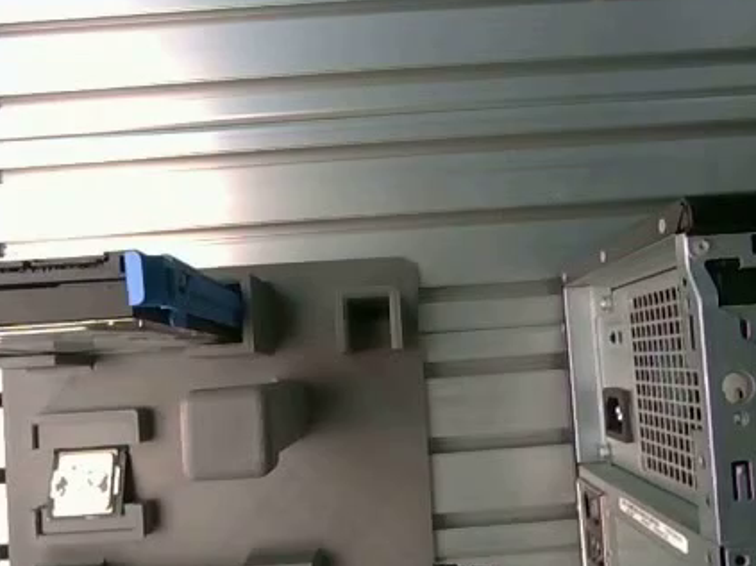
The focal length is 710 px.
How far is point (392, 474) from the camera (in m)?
0.369
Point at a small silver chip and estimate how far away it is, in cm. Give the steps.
Position in the image: (86, 484)
Edges: (50, 482), (122, 482)
Size in pixels = 122 - 50 = 72 px
True size ≈ 3.6 cm
Depth = focal length × true size / size in pixels = 710 × 3.6 / 72 = 35.5 cm
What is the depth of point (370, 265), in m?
0.373
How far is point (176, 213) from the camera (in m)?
0.377
